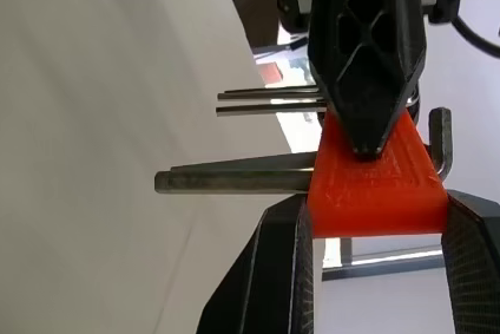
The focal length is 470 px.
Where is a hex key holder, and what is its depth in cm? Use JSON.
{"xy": [373, 189], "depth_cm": 9.4}
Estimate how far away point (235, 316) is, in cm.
6.3
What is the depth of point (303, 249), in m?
0.079
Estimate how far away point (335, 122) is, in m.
0.102
